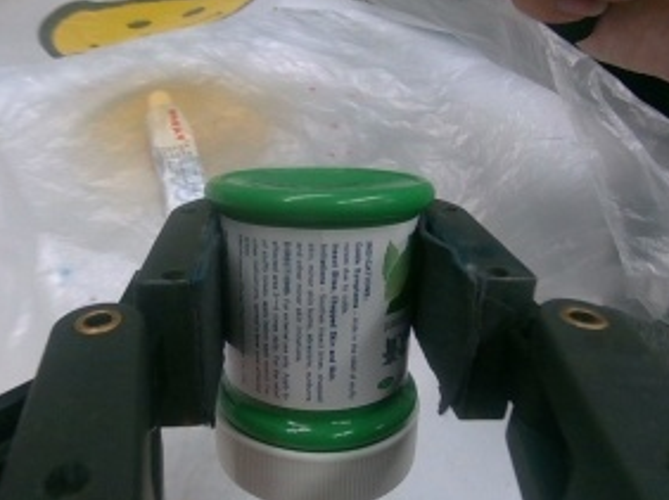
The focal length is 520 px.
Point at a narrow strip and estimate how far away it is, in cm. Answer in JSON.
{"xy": [176, 155], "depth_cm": 26.4}
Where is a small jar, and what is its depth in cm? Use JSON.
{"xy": [319, 309], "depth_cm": 7.7}
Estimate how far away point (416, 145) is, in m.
0.31
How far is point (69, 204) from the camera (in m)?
0.25
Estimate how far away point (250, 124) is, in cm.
30.8
